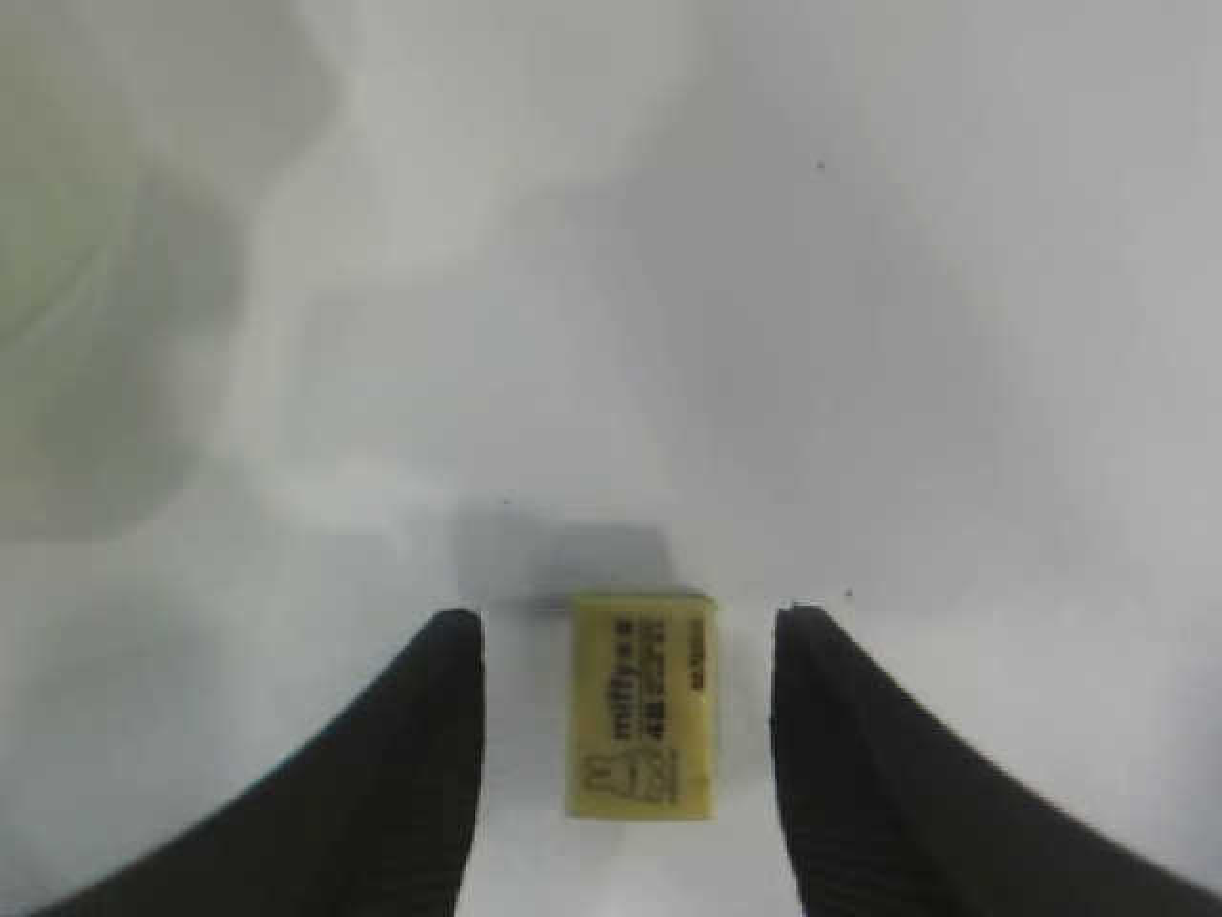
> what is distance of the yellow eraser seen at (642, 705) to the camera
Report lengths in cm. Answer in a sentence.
The z-distance from the camera to the yellow eraser seen at (642, 705) is 13.7 centimeters.
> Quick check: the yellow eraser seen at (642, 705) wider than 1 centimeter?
yes
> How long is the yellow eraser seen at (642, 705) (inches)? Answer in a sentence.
The longest side of the yellow eraser seen at (642, 705) is approximately 1.2 inches.
